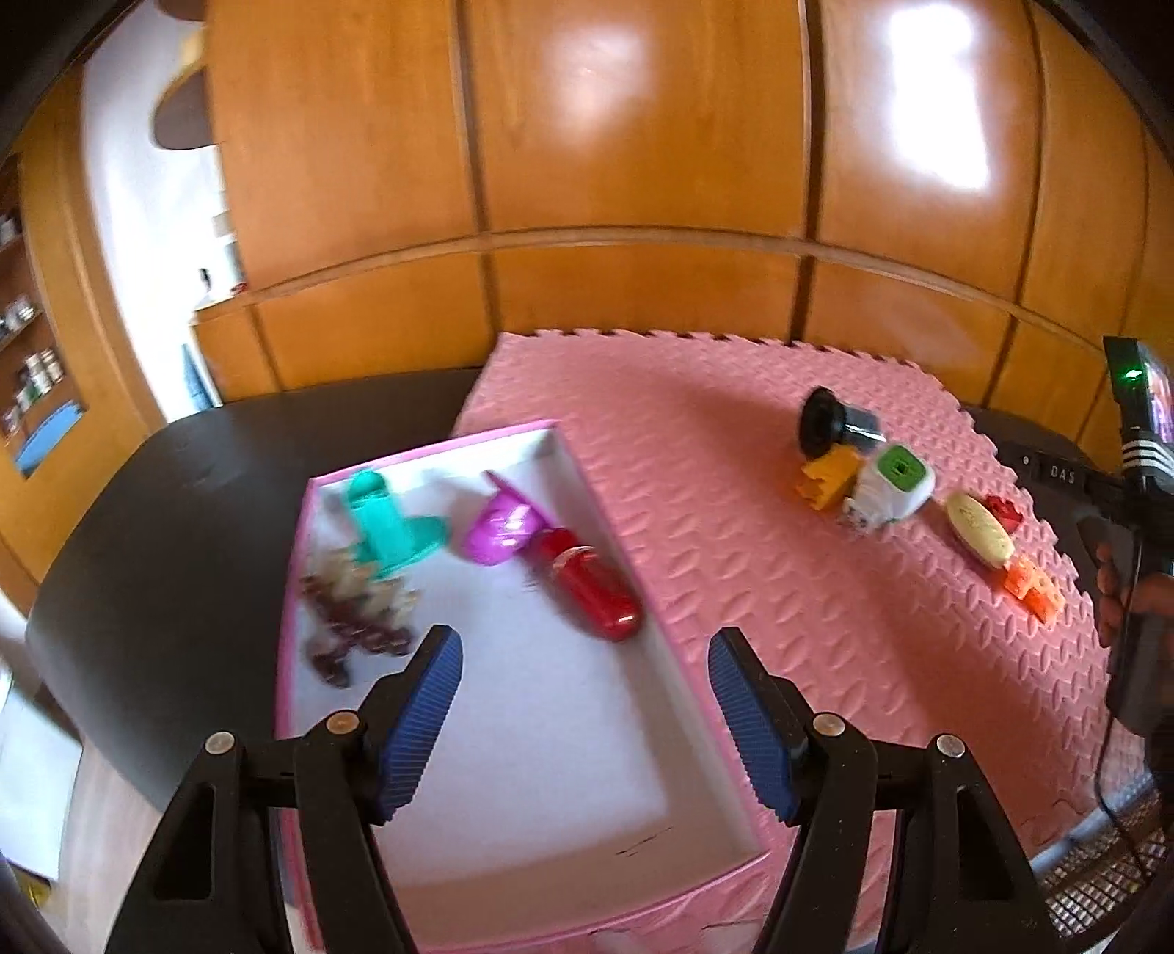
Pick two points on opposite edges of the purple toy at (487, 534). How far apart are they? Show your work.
Real size: about 4.9 cm
Edge pixels: (467, 558), (522, 494)
Size in pixels = sqrt((522 - 467)^2 + (558 - 494)^2) = 84 px
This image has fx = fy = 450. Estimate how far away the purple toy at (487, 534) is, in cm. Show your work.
Depth = focal length * real size / size in pixels = 450 * 4.9 / 84 = 26.2 cm
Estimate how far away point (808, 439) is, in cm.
33.4
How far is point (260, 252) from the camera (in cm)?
43.0
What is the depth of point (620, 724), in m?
0.19
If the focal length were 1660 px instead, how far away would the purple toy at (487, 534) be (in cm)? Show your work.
Depth = focal length * real size / size in pixels = 1660 * 4.9 / 84 = 96.8 cm
